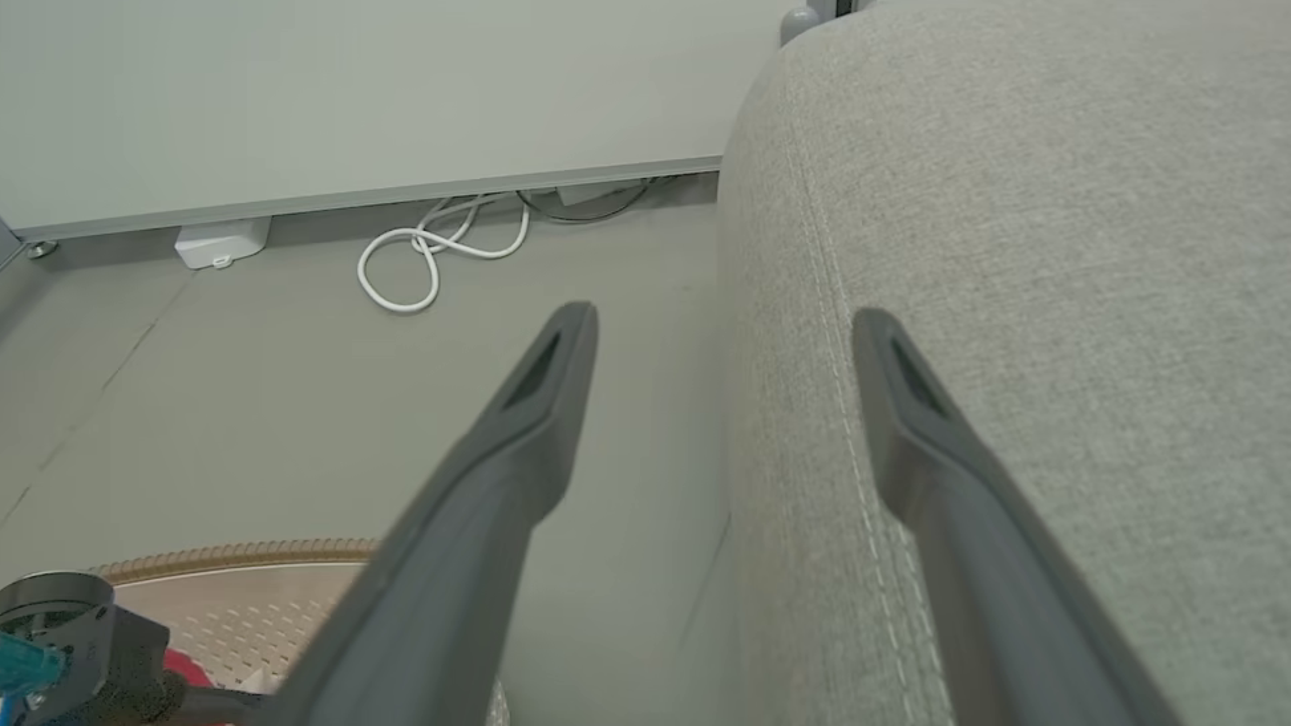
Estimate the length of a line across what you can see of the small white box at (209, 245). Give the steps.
Real span ~ 10.0 cm
Endpoints: (176, 249), (265, 240)
Span in pixels = sqrt((265 - 176)**2 + (249 - 240)**2) = 89 px
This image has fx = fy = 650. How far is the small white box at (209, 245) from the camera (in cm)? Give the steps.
Depth = focal length * real span / span in pixels = 650 * 10.0 / 89 = 73.0 cm
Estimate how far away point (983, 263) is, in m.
0.191
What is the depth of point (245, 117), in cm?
66.0
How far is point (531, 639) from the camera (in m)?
0.453
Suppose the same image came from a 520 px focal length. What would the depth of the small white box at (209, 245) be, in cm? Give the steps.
Depth = focal length * real span / span in pixels = 520 * 10.0 / 89 = 58.4 cm
